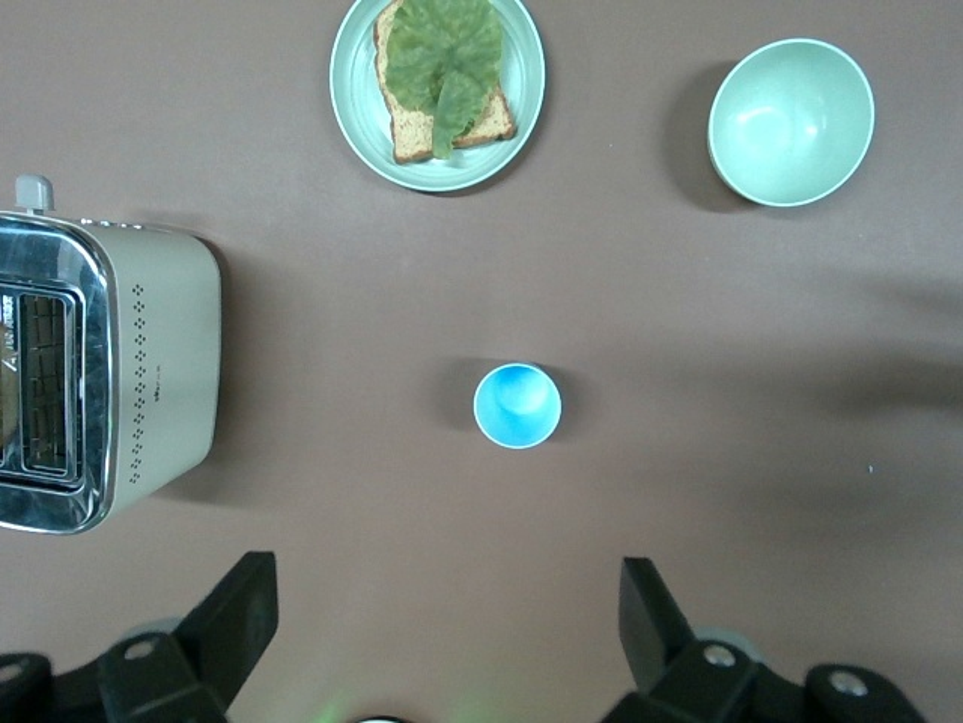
- In this image, how far are the gripper's fingertips from the sky-blue cup seen at (516, 398)? Answer in cm.
- 43.5 cm.
- how far sideways is the toaster seen at (109, 305) from the tool tip
Answer in cm.
- Left 27.3 cm.
- Say whether I should move up or down, in my camera's view, to point at the toaster seen at (109, 305).
- Up.
- How far must the jaws travel forward to reach the level of the toaster seen at (109, 305)? Answer in cm.
- 27.8 cm.
